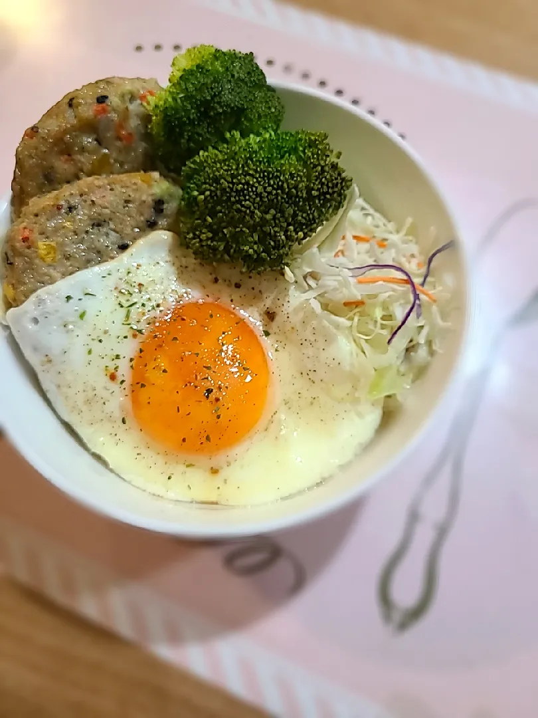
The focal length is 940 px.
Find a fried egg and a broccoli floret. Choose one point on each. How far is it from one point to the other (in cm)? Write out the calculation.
Fried egg: pixel (196, 375), depth ≈ 26.7 cm
Broccoli floret: pixel (260, 197), depth ≈ 25.3 cm
Gap across the image ≈ 5.1 cm
Depth gap = 26.7 - 25.3 = 1.4 cm
Straight-line distance = √(gap across the image² + depth gap²) = √(5.1² + 1.4²) = 5.3 cm
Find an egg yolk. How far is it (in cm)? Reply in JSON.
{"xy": [199, 379], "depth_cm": 26.7}
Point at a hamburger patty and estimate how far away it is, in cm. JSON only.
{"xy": [84, 137], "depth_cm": 25.6}
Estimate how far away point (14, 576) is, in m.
0.282
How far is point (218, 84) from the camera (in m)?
0.261
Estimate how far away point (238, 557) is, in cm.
28.1
